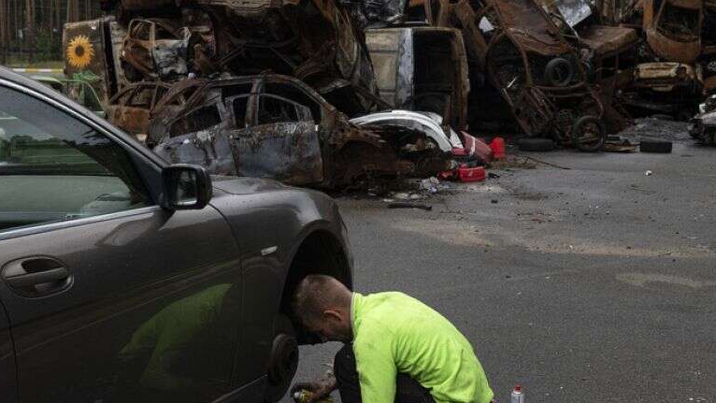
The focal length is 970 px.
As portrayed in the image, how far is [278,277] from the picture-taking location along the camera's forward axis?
3879 millimetres

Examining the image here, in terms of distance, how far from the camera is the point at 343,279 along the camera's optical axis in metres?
4.65

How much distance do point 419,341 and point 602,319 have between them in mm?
3372

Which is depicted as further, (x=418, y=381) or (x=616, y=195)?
(x=616, y=195)

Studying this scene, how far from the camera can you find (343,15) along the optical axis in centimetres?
1493

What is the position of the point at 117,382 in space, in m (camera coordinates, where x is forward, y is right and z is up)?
(2.93, -0.72, -0.54)

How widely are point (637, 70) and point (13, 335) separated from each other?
27.4 meters

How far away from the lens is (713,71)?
99.4 feet

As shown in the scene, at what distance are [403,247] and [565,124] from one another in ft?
41.4

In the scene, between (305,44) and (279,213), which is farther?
(305,44)

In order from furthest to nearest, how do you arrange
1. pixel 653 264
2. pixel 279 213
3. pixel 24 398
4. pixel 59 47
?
pixel 59 47 → pixel 653 264 → pixel 279 213 → pixel 24 398

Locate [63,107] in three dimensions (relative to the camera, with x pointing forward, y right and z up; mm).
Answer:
(3146, -936, 300)

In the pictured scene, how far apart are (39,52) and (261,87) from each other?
54982 millimetres

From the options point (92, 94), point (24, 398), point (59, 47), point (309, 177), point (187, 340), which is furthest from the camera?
point (59, 47)

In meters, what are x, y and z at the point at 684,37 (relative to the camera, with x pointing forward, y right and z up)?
(28.75, 9.87, 4.95)

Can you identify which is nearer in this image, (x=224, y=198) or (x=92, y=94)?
(x=224, y=198)

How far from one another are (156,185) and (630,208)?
10135 mm

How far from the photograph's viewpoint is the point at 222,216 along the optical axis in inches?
142

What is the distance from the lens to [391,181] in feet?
43.7

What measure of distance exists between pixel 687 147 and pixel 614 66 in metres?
3.60

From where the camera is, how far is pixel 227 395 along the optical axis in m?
3.62

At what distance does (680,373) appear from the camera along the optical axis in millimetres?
5436

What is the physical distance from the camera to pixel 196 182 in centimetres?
340
